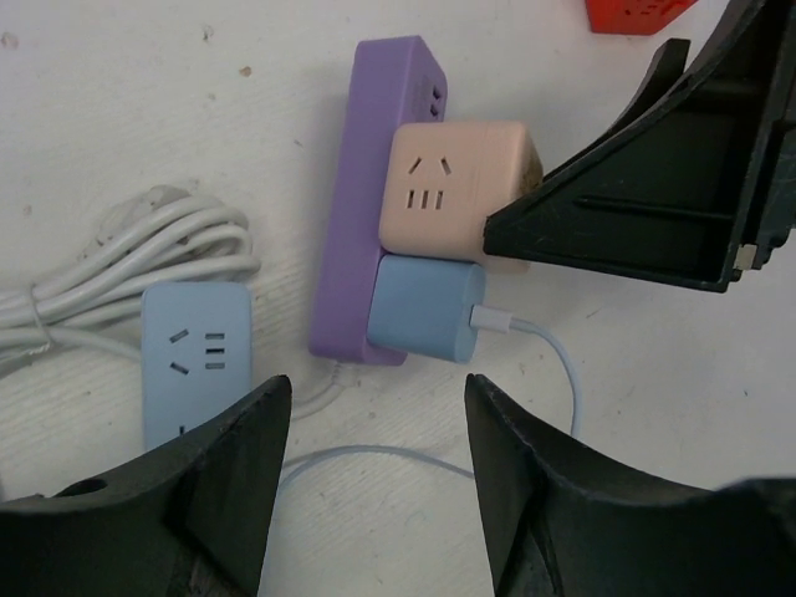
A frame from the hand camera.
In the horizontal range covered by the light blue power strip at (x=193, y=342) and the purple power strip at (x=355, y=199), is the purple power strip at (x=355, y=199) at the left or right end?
right
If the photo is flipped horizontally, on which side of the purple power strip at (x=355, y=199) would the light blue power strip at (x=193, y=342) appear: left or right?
right
